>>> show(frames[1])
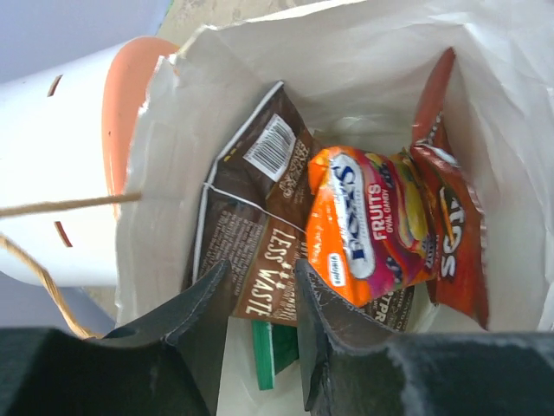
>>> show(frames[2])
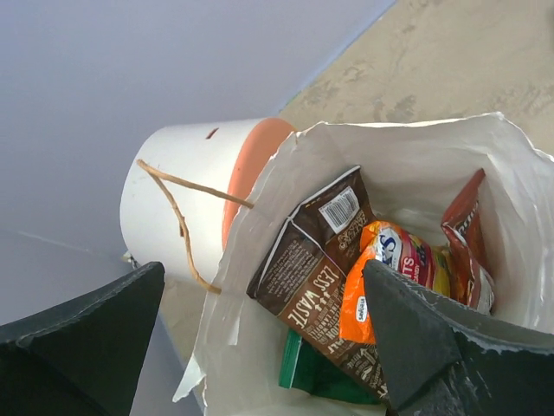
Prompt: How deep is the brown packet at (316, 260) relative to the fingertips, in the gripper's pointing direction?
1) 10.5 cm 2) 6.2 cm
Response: 1) 10.5 cm

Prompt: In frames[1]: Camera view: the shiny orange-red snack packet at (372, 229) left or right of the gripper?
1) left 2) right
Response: 2) right

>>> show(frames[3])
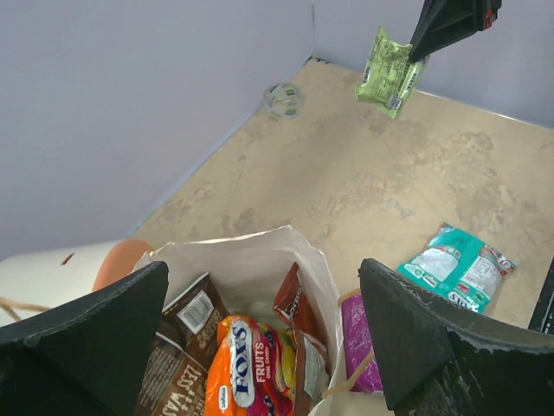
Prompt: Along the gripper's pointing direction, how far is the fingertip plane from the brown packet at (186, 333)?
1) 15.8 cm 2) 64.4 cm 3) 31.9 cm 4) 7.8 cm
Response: 4) 7.8 cm

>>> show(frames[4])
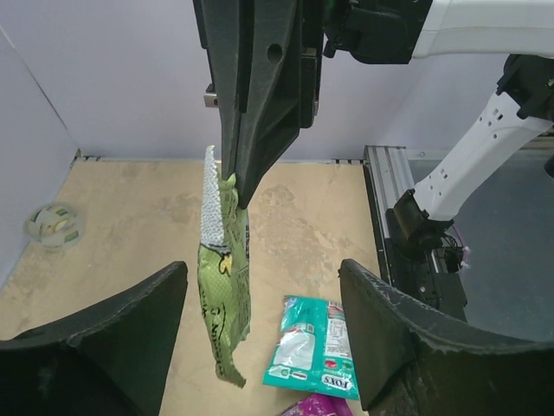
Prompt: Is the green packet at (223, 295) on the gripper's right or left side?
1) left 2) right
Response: 1) left

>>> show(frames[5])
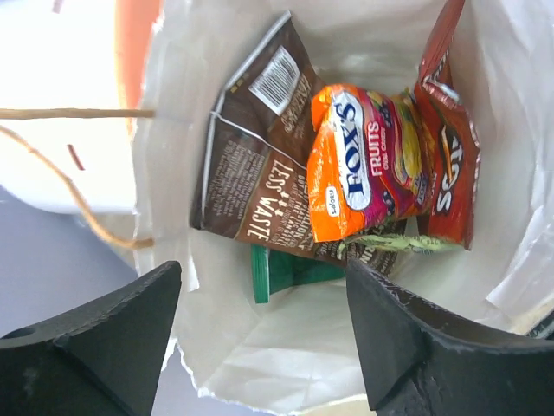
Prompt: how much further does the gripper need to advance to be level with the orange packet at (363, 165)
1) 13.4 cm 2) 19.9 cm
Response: 1) 13.4 cm

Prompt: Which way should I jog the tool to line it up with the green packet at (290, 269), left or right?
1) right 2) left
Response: 1) right

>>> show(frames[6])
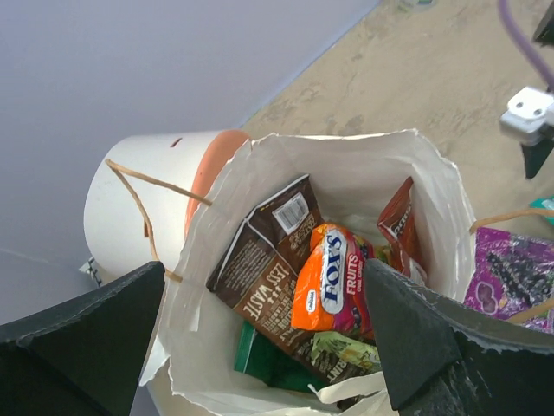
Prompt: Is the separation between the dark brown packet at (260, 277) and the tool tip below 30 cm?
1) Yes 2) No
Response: 1) Yes

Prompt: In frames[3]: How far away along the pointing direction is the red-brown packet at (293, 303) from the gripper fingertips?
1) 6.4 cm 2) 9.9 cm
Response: 2) 9.9 cm

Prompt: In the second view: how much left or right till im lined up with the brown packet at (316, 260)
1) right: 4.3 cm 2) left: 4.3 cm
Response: 1) right: 4.3 cm

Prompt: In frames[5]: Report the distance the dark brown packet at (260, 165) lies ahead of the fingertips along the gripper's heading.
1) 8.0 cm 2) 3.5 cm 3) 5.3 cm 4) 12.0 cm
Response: 4) 12.0 cm

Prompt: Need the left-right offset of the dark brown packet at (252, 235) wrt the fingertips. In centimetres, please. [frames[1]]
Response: left: 1.2 cm

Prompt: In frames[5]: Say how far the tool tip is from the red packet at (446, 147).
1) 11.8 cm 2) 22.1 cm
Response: 2) 22.1 cm

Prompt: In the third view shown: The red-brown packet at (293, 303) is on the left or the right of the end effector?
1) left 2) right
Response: 2) right

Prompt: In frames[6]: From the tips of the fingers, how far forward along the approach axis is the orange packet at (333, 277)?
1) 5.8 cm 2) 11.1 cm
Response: 2) 11.1 cm

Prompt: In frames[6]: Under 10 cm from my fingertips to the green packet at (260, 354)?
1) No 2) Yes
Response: 1) No

